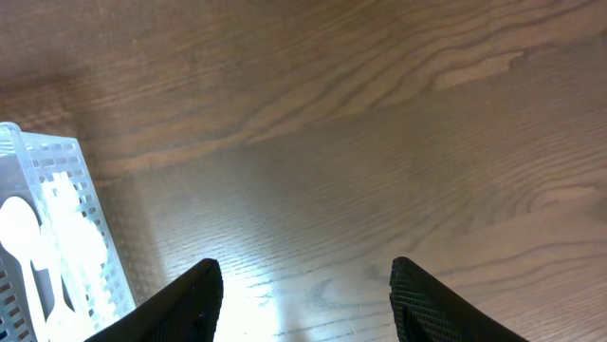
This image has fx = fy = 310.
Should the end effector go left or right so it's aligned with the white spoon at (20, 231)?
left
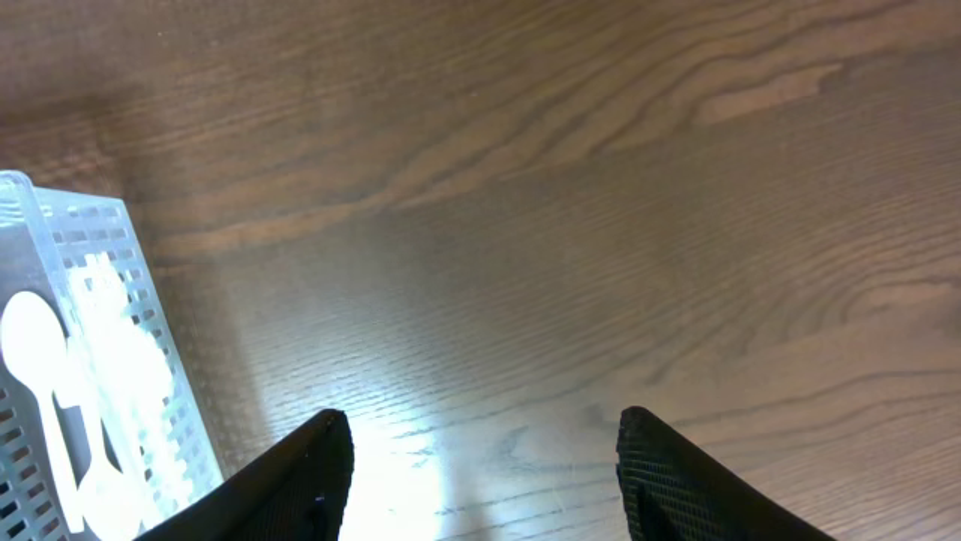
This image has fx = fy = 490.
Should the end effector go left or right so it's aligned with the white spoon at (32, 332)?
left
